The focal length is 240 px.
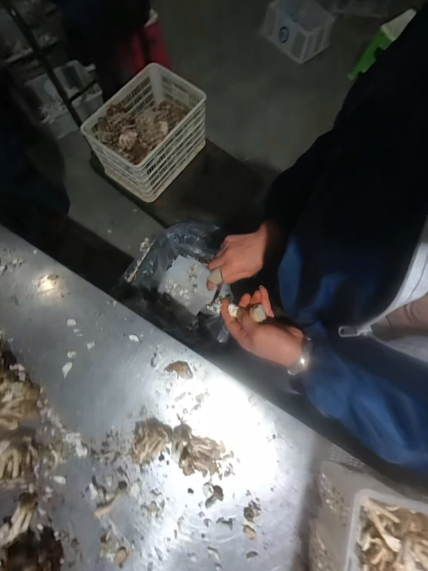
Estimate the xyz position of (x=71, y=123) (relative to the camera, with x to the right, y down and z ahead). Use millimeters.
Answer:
(-1049, -1195, 1762)

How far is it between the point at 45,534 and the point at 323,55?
10.366 feet

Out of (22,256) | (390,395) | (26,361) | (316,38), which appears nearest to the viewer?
(390,395)

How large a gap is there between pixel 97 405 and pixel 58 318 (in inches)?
9.77

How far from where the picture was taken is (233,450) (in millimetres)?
572

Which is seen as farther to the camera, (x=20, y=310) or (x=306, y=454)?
(x=20, y=310)

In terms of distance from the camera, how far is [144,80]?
1.251 meters

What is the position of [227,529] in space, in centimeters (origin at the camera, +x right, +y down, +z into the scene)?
(3.0, 54.2, 53.1)

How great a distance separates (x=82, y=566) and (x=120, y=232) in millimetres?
1293

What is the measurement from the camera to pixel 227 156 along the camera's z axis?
57.57 inches

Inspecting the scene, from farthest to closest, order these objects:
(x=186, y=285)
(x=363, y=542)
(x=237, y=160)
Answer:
(x=237, y=160) → (x=186, y=285) → (x=363, y=542)

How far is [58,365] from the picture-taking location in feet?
1.989

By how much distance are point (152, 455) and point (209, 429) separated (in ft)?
0.458

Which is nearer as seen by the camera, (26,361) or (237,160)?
(26,361)

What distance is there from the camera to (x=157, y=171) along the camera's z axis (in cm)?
122.1

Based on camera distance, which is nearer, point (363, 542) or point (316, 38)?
point (363, 542)

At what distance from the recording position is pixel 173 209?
5.085 feet

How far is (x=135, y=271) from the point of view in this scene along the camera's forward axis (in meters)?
0.892

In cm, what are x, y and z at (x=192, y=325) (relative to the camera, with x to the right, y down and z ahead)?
(-9.9, 18.6, 110.6)

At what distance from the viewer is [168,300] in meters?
1.062

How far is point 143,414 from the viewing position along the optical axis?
58.6cm

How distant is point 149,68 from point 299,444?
172.2cm

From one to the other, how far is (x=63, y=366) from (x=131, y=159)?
94.7cm
